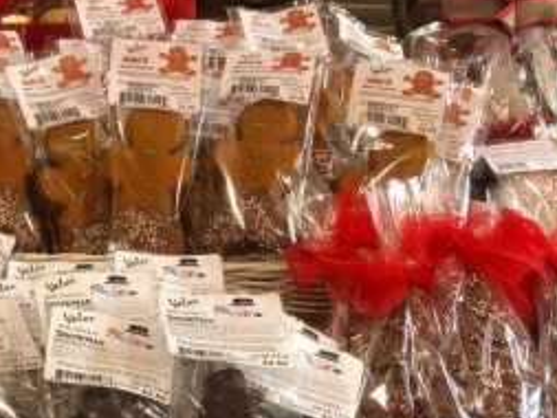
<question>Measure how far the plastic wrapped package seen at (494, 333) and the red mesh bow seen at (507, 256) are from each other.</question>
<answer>Roughly 5.5 centimeters</answer>
